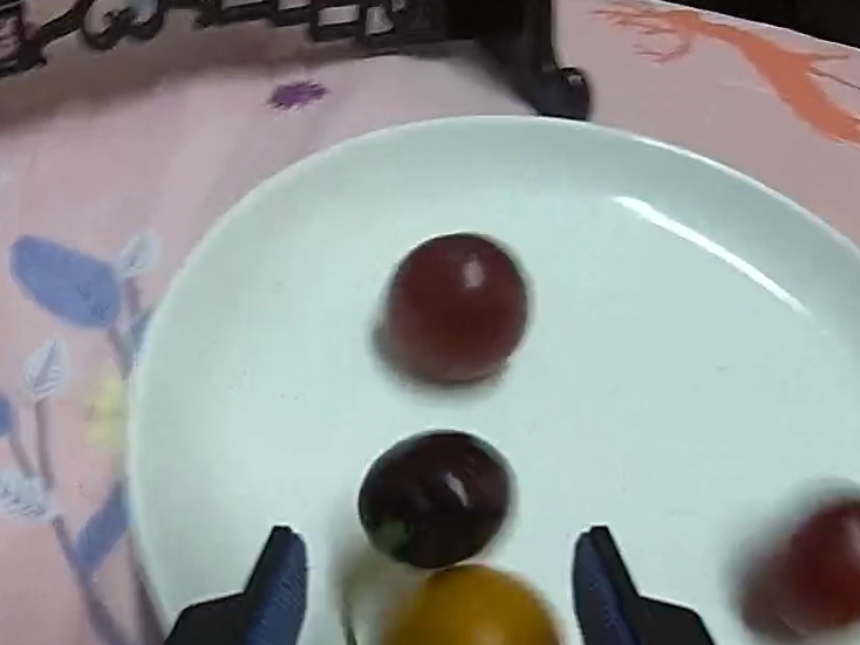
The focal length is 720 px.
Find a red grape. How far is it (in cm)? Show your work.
Location: (458, 308)
Edge pixels: (437, 386), (475, 234)
Span in the image = √((475 − 437)² + (386 − 234)²) = 157 px
Physical span ≈ 4.2 cm
Distance = focal length × physical span ÷ span in the image = 720 × 4.2 ÷ 157 = 19.3 cm
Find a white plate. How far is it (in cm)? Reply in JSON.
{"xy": [730, 273], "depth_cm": 24.9}
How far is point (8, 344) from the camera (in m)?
0.190
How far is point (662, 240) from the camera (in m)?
0.254
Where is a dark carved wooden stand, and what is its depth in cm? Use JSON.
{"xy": [109, 39], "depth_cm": 25.3}
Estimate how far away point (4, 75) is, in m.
0.235
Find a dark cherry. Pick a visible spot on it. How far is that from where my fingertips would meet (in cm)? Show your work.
Where the fingertips would meet: at (434, 545), depth ≈ 13.1 cm
Dark cherry: at (435, 498), depth ≈ 13.6 cm
Ahead = object depth − fingertip depth = 13.6 − 13.1 = 0.5 cm
Right of the fingertips ≈ 0.0 cm
Down from the fingertips ≈ -0.8 cm
Distance = √(ahead² + right² + down²) = √(0.5² + 0.0² + (-0.8)²) = 0.9 cm
